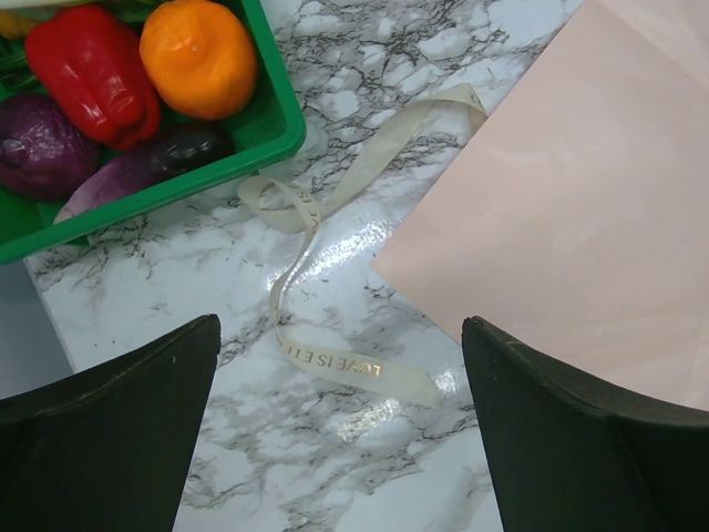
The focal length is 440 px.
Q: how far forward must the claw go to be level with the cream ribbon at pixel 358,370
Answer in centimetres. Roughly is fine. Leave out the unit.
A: 8
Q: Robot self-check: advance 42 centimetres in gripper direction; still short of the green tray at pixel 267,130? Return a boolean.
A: false
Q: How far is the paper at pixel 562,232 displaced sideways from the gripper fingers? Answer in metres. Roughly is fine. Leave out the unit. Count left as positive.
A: -0.16
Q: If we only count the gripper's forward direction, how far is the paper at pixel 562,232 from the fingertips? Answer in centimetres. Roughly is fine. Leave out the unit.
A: 15
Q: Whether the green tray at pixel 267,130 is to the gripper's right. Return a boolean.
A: false
